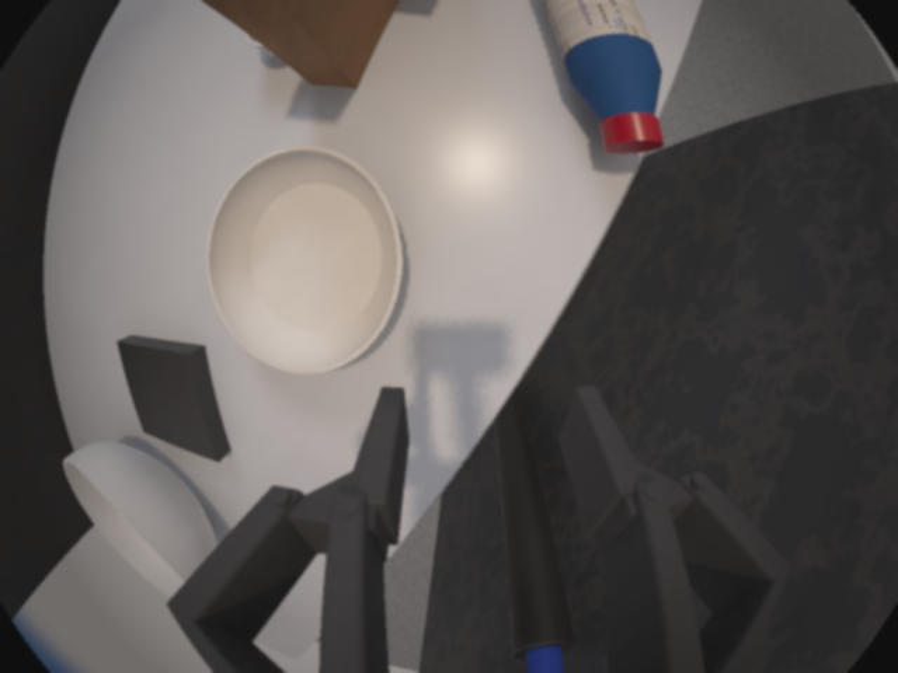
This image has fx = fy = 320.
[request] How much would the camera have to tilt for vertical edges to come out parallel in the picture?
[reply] about 72 degrees
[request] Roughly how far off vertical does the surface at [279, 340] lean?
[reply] about 36 degrees
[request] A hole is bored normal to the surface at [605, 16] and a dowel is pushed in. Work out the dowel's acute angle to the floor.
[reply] about 71 degrees
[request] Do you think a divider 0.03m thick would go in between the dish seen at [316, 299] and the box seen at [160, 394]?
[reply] yes
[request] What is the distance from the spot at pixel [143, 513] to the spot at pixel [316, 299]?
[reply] about 0.24m
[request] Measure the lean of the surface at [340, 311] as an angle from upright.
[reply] about 90 degrees
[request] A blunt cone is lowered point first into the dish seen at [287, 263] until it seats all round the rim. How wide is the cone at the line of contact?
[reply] about 0.11m
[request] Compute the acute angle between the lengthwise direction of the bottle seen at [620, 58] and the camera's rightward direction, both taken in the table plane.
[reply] about 80 degrees
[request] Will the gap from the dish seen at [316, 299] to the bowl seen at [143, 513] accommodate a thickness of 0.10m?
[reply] yes
